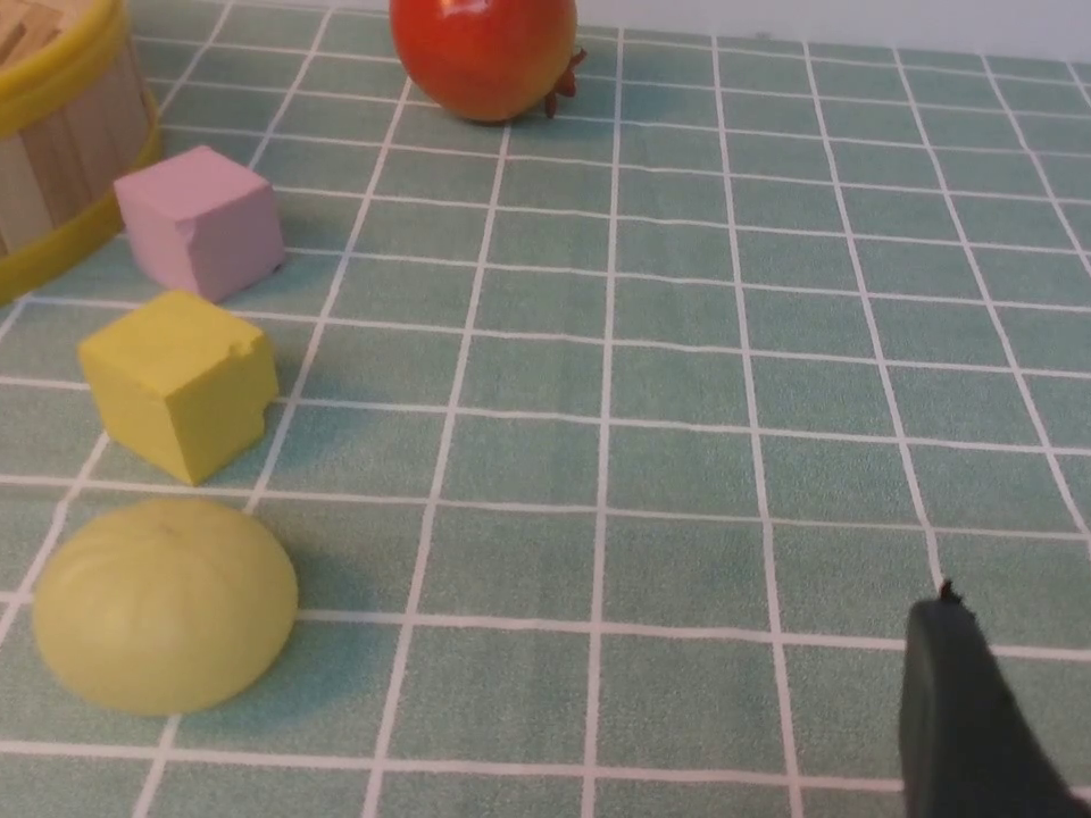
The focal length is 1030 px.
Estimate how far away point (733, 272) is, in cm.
39.5
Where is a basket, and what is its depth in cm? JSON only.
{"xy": [31, 117], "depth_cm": 32.4}
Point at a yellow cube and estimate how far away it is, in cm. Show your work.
Location: (177, 365)
Endpoints: (109, 432), (265, 334)
Span in the image = sqrt((265 - 109)**2 + (432 - 334)**2) = 184 px
Actual span ~ 5.3 cm
Distance = focal length * actual span / span in the image = 1030 * 5.3 / 184 = 29.7 cm
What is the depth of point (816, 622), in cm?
27.9
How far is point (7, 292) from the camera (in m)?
0.339
